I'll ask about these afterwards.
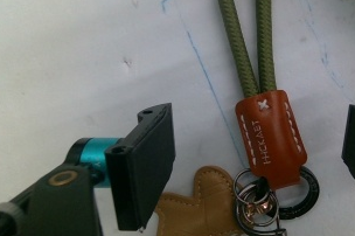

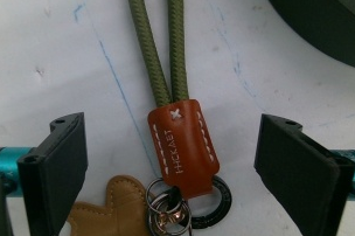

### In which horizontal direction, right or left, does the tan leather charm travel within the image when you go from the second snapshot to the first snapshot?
Right

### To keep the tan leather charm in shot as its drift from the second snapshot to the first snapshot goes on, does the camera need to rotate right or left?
Right

